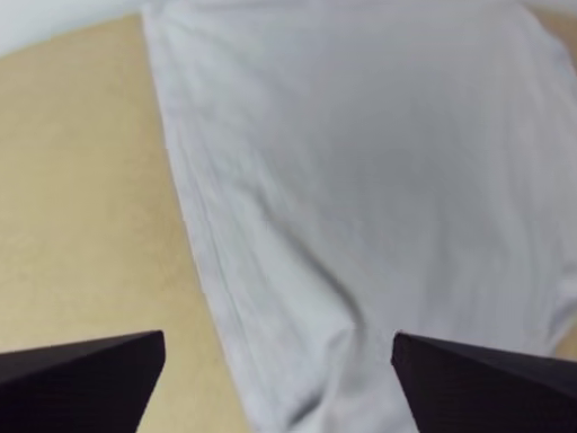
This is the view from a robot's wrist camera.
Question: From the camera, how far is pixel (81, 17)?
Answer: Roughly 409 mm

Question: How far off is pixel (535, 182) from whoever took this picture?
Answer: Roughly 373 mm

Question: If you measured from the camera, would pixel (391, 105) or pixel (142, 328) be closer?
Answer: Pixel (142, 328)

